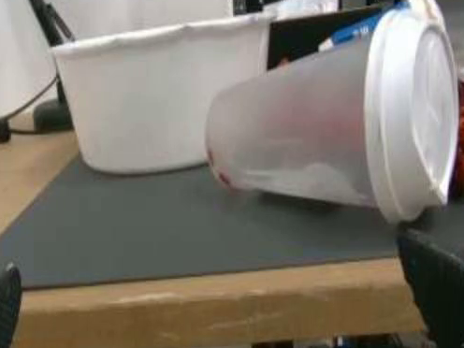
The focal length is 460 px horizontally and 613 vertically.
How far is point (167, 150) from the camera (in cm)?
39.7
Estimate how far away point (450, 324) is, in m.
0.100
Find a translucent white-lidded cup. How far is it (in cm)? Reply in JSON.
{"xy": [351, 123], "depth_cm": 23.8}
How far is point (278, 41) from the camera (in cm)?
68.8
